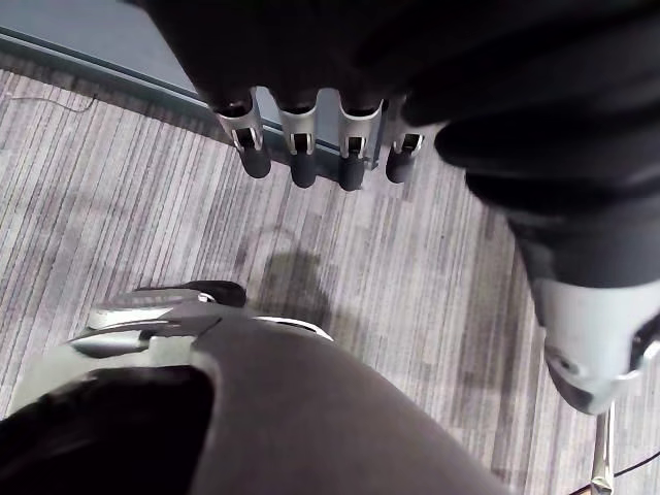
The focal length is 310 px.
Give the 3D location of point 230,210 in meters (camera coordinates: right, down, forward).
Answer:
(-0.200, -0.084, 0.576)

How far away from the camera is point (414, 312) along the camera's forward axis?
0.654 meters

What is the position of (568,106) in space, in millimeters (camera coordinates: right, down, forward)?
(39, -26, 54)

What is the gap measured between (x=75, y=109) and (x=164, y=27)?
0.636 m

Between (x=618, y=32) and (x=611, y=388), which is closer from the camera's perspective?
(x=618, y=32)

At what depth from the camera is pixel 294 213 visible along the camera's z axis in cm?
60.7

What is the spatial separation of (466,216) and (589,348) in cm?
66.5

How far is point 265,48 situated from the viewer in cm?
7.2

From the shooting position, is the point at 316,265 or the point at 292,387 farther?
the point at 316,265

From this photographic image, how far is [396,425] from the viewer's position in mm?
102

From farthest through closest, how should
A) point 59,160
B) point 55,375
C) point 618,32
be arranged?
point 59,160 > point 55,375 > point 618,32

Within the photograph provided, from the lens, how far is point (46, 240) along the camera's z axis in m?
0.499

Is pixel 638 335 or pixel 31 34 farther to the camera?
pixel 31 34

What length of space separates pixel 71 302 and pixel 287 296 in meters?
0.343

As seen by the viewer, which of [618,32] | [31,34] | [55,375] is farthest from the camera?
[31,34]

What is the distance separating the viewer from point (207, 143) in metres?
0.571

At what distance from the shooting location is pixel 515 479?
692mm

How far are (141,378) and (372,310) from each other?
21.16 inches

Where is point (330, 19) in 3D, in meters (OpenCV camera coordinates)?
(-0.002, -0.046, 0.061)

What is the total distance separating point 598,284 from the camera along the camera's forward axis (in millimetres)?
75

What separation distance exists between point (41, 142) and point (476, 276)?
0.847m

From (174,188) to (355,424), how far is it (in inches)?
22.39

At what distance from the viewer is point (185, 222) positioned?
55.5 centimetres
